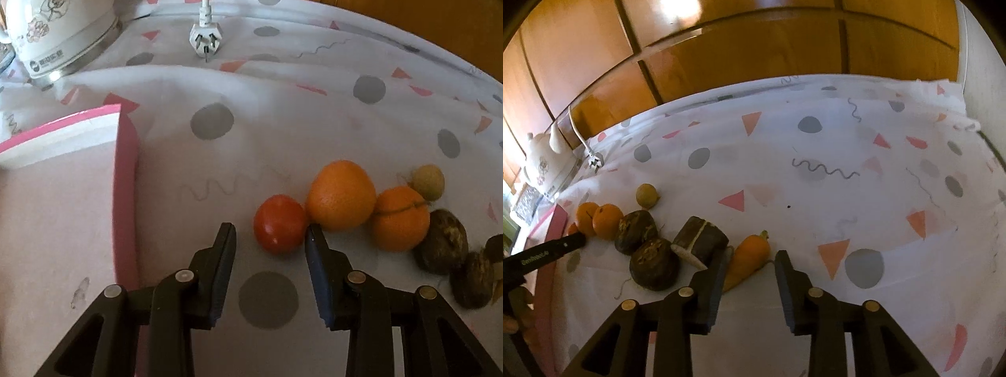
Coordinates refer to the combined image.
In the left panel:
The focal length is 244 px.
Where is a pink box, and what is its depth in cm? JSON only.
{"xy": [127, 167], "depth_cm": 11.9}
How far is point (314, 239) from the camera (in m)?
0.10
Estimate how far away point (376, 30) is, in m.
0.27
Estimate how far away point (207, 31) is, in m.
0.20
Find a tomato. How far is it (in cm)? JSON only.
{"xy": [280, 225], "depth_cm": 10.8}
